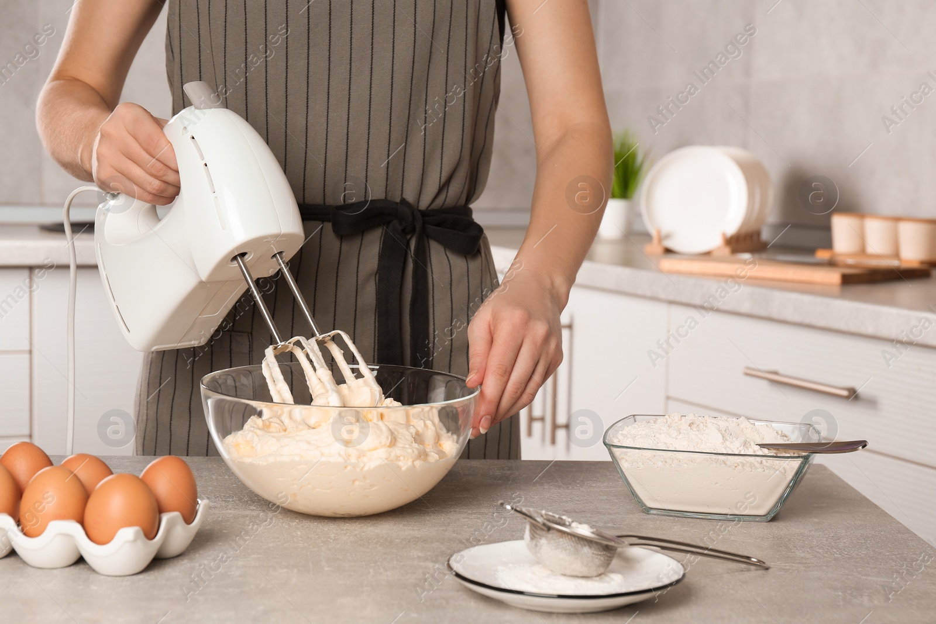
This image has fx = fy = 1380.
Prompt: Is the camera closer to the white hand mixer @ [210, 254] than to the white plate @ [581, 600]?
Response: no

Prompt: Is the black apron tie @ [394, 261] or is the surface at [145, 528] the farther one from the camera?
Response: the black apron tie @ [394, 261]

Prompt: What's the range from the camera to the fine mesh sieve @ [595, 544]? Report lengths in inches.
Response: about 37.8 inches

